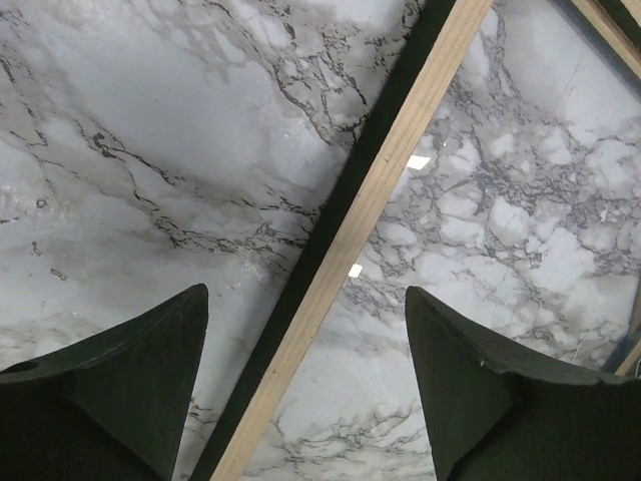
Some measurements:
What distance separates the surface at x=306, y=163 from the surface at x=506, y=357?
about 4.6 inches
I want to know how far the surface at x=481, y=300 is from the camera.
about 9.7 inches
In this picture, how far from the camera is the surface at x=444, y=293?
about 9.1 inches
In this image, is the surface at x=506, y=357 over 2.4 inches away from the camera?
yes
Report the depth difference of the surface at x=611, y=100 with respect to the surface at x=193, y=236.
about 2.3 inches
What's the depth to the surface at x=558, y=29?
about 7.5 inches
